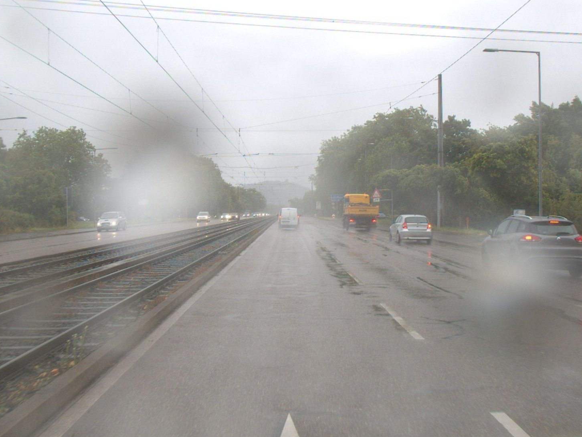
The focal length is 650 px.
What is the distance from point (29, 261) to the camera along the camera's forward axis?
2080 cm

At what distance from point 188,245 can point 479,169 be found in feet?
50.4

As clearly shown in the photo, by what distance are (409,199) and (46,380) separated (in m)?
57.5

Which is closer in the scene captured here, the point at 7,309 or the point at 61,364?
the point at 61,364

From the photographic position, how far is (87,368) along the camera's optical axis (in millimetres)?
5981

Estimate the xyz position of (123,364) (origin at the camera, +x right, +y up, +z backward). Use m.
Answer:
(-1.69, -1.40, -6.58)

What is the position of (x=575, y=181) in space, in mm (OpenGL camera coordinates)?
(16333, 2045, -36824)

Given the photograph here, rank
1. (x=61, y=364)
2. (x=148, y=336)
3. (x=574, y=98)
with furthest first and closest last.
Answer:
(x=574, y=98)
(x=148, y=336)
(x=61, y=364)

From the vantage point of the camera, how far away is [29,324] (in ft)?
32.9

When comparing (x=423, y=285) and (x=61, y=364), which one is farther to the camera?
(x=423, y=285)

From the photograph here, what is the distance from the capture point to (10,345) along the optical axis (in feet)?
28.0

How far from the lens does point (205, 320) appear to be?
30.5ft

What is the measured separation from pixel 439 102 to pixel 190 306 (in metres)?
42.8

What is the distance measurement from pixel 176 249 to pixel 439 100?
95.3ft

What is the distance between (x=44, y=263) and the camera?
2133 centimetres

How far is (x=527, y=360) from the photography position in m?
6.82

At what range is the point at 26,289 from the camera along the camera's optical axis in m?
14.3

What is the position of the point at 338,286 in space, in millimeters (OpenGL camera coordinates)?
(983, -1332, -13319)

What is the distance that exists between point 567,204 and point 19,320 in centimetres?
3194

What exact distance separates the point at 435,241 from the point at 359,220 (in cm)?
2152

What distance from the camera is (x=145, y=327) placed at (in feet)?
26.3

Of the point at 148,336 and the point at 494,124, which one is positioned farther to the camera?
the point at 494,124

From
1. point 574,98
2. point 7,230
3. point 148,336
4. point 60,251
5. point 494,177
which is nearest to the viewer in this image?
point 148,336
